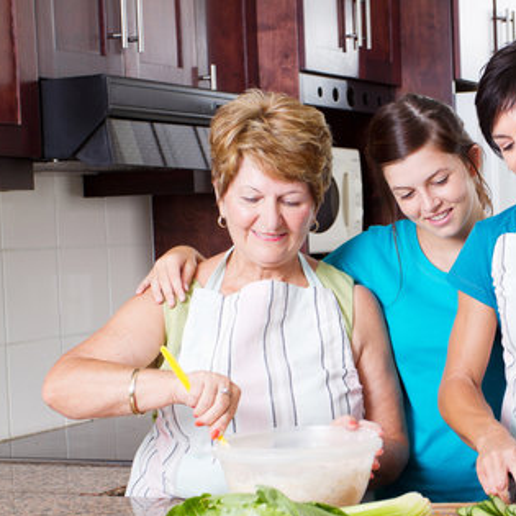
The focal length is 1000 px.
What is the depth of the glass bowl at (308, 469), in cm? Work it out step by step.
Edge pixels: (220, 465), (382, 452)
True size ≈ 19.3 cm
Size in pixels = sqrt((382 - 220)^2 + (465 - 452)^2) = 163 px
Depth = focal length * true size / size in pixels = 1000 * 19.3 / 163 = 118.4 cm
